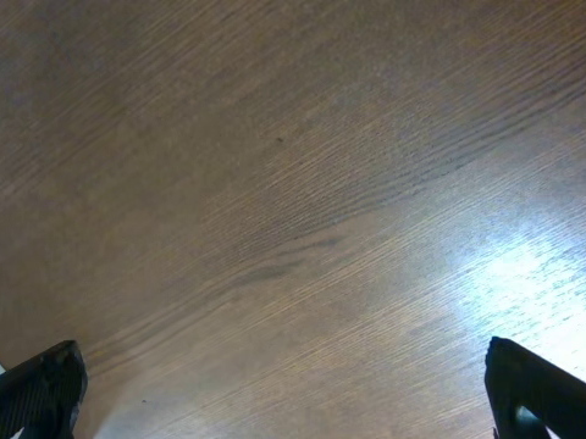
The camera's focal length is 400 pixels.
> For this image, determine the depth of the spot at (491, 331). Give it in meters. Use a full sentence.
The camera is separated from the spot at (491, 331) by 0.331 m.
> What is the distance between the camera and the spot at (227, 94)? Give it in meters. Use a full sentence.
The z-distance from the camera to the spot at (227, 94) is 0.297 m.
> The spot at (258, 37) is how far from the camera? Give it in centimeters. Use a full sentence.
The range from the camera to the spot at (258, 37) is 28.8 cm.
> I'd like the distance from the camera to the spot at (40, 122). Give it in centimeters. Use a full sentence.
The depth of the spot at (40, 122) is 30.5 cm.
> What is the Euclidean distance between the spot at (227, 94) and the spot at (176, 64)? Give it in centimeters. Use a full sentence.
The vector from the spot at (227, 94) to the spot at (176, 64) has a length of 4.5 cm.
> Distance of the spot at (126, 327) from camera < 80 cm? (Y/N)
Y
